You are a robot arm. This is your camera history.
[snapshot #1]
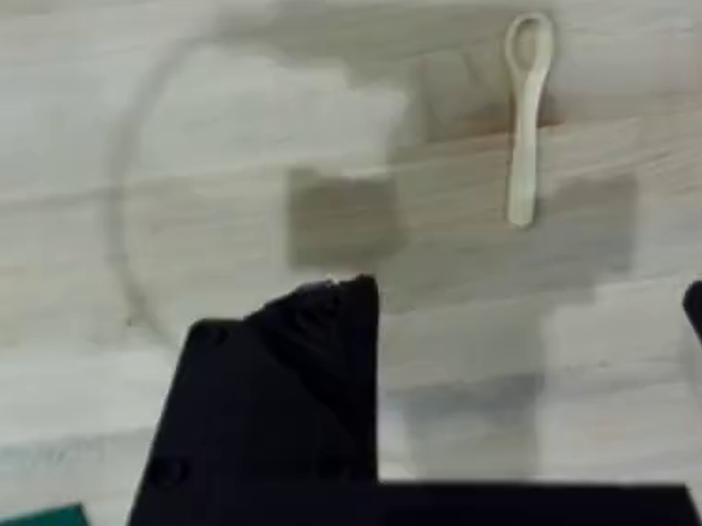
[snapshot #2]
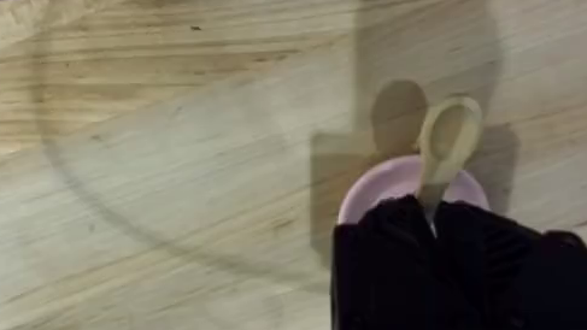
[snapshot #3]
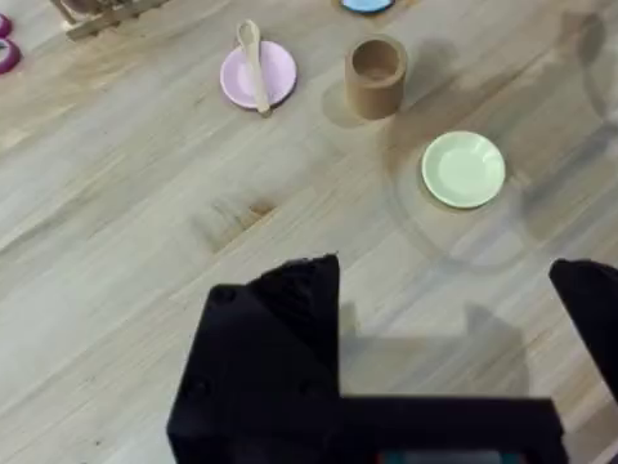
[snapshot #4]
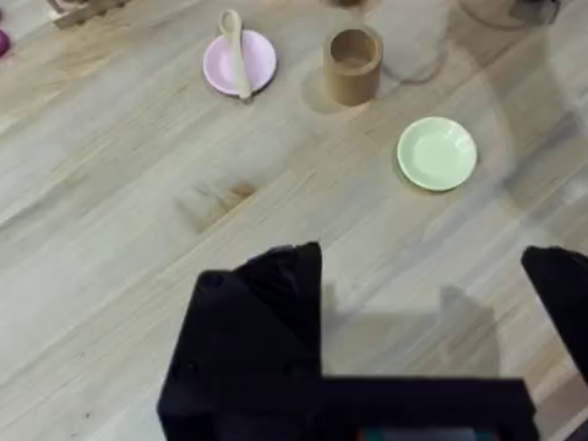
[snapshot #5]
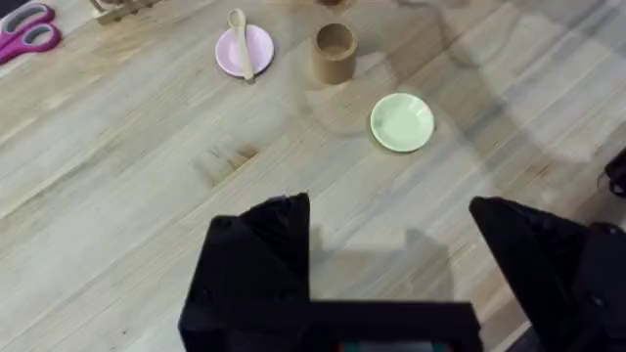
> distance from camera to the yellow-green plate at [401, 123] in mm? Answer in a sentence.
Measured from the camera, the yellow-green plate at [401, 123] is 457 millimetres away.
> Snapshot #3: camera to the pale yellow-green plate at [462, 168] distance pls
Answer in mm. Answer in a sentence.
The pale yellow-green plate at [462, 168] has a depth from the camera of 452 millimetres.
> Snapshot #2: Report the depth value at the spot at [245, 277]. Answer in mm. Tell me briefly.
The scene depth at the spot at [245, 277] is 248 millimetres.
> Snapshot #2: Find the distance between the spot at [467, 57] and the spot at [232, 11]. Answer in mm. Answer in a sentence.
The actual distance between the spot at [467, 57] and the spot at [232, 11] is close to 113 millimetres.
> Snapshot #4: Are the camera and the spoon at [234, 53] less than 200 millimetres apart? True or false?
False.
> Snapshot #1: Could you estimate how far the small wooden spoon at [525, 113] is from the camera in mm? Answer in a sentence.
The small wooden spoon at [525, 113] lies at roughly 357 millimetres from the camera.
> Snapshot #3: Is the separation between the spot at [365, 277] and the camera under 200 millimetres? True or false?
False.
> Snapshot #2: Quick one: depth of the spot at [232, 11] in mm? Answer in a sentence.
The spot at [232, 11] has a depth from the camera of 206 millimetres.
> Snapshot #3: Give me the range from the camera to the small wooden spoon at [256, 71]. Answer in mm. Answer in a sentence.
The small wooden spoon at [256, 71] appears at a camera distance of 496 millimetres.
